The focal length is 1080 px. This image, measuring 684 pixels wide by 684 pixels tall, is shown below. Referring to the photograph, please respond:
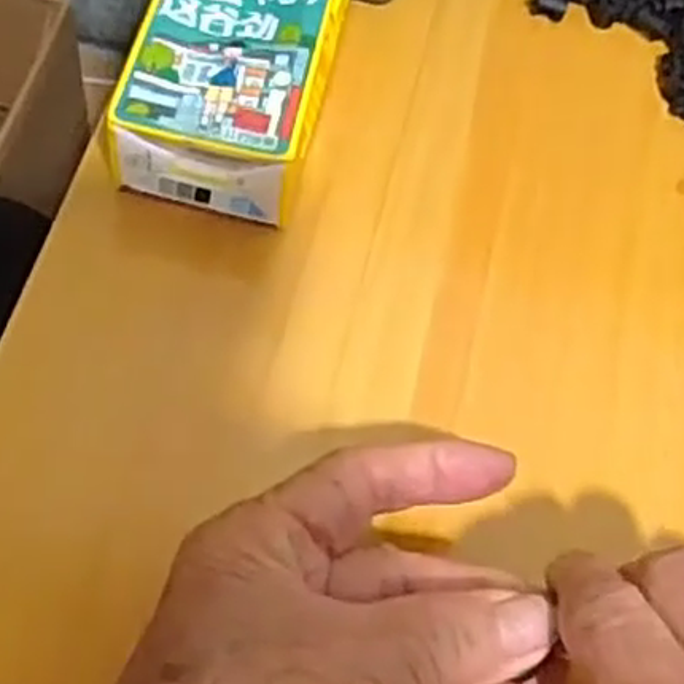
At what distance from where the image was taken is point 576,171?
0.40 meters

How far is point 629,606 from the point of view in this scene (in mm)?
253

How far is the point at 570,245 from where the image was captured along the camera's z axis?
0.39 meters

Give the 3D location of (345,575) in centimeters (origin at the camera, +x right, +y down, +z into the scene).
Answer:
(0.1, 6.0, 28.5)

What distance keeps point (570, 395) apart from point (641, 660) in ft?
0.44

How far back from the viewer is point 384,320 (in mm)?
366

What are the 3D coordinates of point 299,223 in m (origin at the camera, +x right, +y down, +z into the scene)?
(-0.015, -0.042, 0.376)

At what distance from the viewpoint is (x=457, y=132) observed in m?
0.41

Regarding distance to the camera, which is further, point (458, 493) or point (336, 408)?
point (336, 408)

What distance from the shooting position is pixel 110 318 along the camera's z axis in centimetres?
35.4

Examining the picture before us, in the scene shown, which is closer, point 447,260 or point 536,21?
point 447,260

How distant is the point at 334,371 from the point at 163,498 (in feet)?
0.23

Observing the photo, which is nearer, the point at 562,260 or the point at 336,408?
the point at 336,408

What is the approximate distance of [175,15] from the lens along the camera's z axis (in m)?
0.36

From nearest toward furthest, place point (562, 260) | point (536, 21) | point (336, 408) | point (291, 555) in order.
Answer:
point (291, 555), point (336, 408), point (562, 260), point (536, 21)

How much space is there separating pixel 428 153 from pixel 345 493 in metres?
0.16

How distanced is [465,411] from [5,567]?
15.1cm

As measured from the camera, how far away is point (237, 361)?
0.35 m

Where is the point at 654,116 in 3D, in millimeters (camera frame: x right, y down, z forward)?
(119, -86, 418)

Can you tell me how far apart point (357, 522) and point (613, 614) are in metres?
0.07

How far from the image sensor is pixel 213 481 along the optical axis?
339 mm

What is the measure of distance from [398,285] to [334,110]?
0.08 meters

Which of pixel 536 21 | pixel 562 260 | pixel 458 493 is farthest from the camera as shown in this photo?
pixel 536 21
